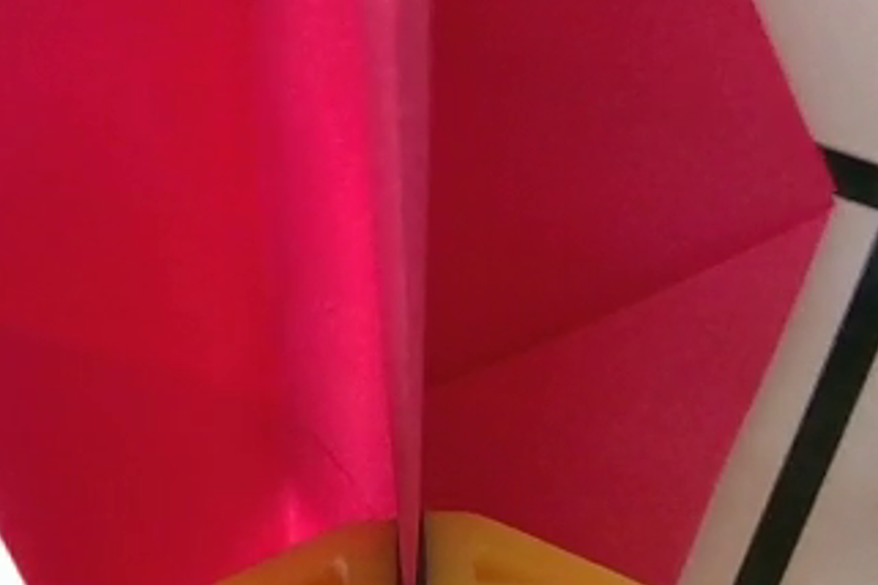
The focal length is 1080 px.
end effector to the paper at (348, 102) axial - 2.9 cm
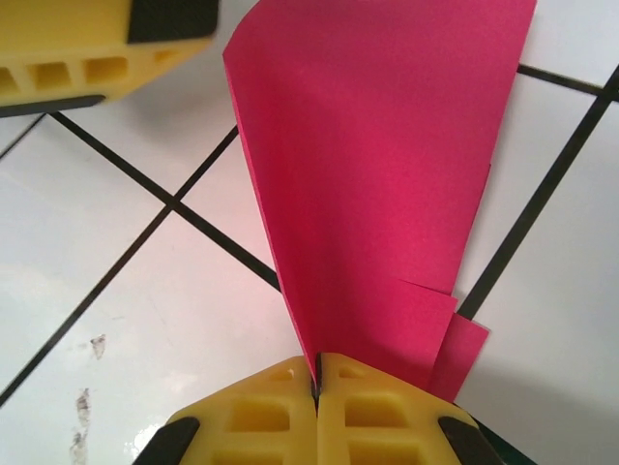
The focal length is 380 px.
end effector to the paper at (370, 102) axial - 6.3 cm
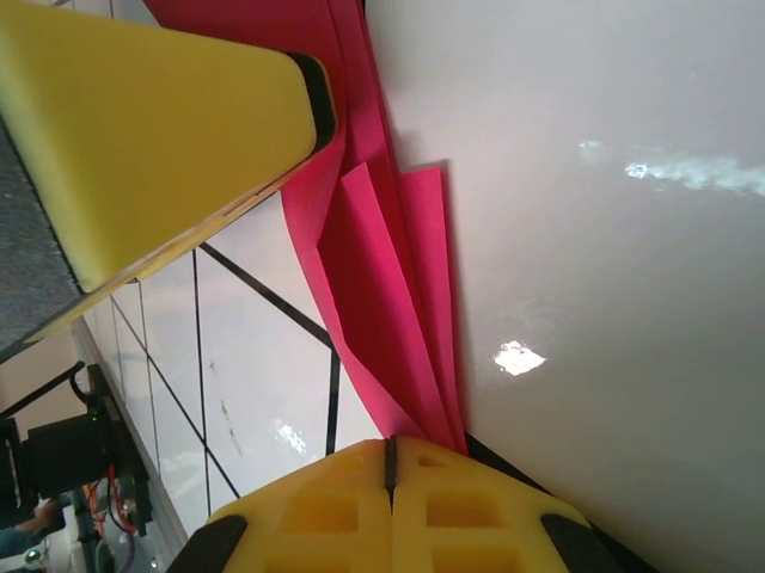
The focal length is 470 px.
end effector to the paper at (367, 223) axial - 1.5 cm
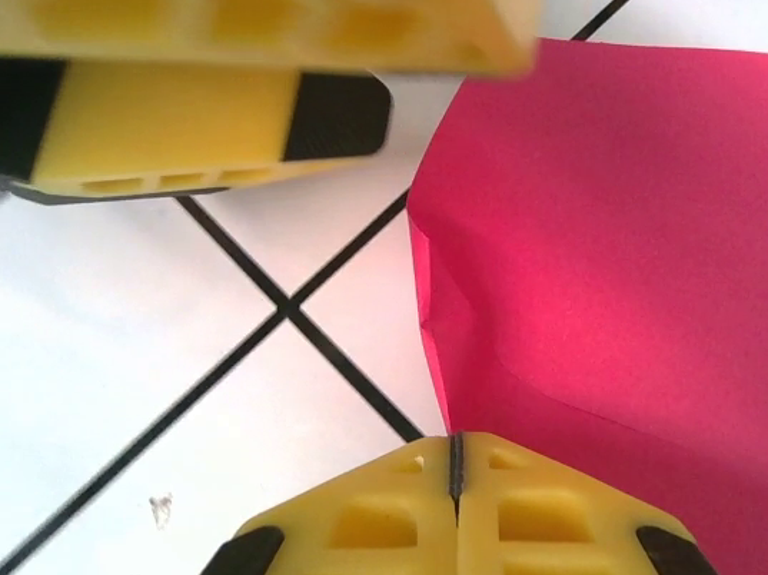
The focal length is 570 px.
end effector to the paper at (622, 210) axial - 6.0 cm
